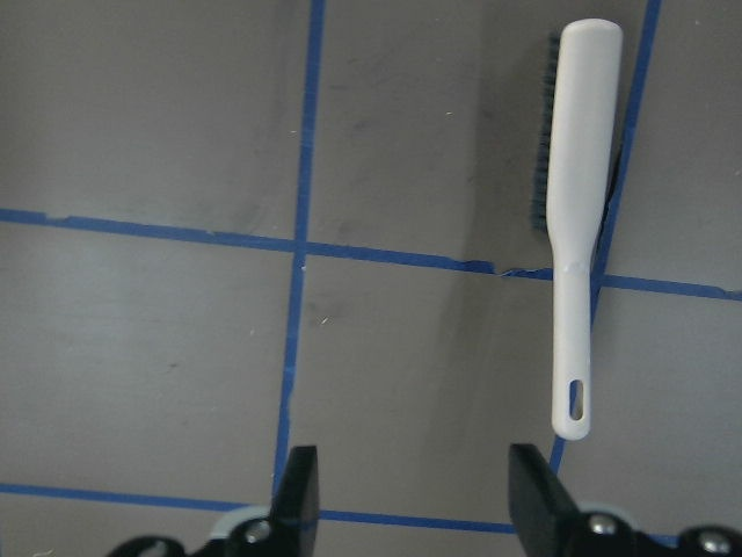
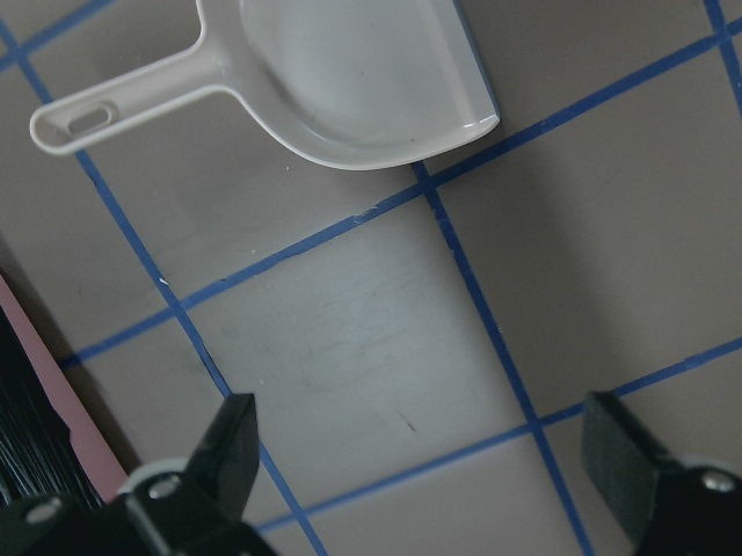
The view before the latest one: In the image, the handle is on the right.
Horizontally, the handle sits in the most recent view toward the left.
